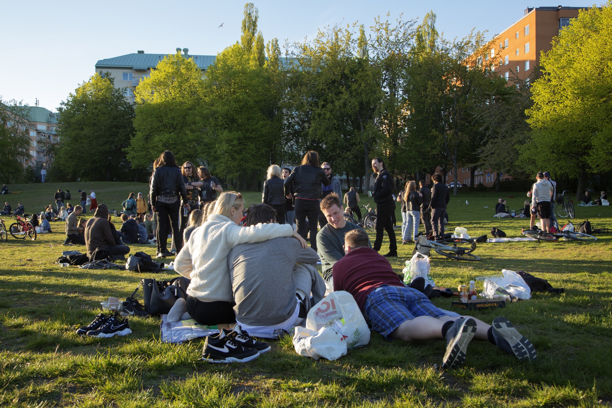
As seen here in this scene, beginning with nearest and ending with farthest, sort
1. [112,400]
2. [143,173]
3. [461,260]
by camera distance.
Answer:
[112,400] < [461,260] < [143,173]

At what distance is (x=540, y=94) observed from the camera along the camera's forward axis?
3038 cm

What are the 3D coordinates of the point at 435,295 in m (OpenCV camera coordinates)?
(1.64, 1.16, 5.29)

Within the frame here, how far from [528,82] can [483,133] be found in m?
7.37

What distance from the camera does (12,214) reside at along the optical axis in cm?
2614

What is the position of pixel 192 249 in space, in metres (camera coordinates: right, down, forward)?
(-1.11, 0.44, 4.09)

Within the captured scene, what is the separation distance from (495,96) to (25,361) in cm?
4504

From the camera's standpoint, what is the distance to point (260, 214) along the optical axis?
414 centimetres

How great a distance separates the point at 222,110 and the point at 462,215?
89.4 ft

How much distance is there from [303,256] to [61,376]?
7.01ft

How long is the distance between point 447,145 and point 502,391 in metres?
41.3

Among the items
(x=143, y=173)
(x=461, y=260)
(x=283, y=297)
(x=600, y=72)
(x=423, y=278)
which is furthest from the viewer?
(x=143, y=173)

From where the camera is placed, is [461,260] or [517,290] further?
[461,260]

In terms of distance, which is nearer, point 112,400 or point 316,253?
point 112,400

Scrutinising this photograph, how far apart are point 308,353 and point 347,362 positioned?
31cm

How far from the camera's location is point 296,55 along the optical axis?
4309 cm

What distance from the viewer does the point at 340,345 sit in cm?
338

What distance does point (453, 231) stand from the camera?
14023 millimetres

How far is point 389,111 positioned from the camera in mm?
39312

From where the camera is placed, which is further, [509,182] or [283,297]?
[509,182]

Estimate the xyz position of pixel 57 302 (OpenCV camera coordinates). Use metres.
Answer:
(-3.10, 1.23, 5.20)

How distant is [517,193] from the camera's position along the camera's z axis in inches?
1555

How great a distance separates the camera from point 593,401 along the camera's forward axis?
2.51 m
